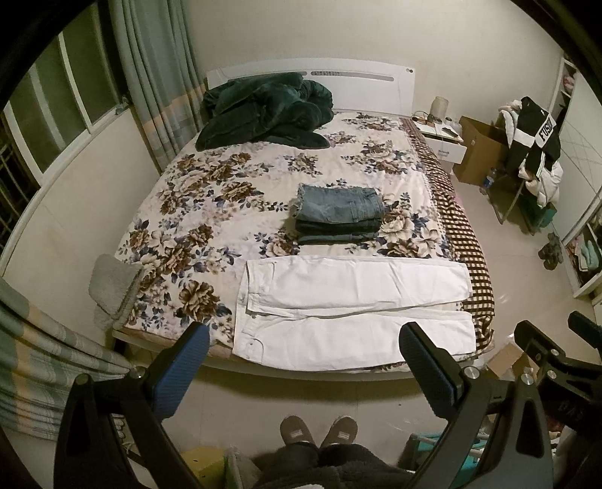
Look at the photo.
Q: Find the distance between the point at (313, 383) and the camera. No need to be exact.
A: 34 inches
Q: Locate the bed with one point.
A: (211, 210)
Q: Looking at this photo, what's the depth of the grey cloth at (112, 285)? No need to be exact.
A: 25 inches
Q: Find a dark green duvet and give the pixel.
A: (263, 112)
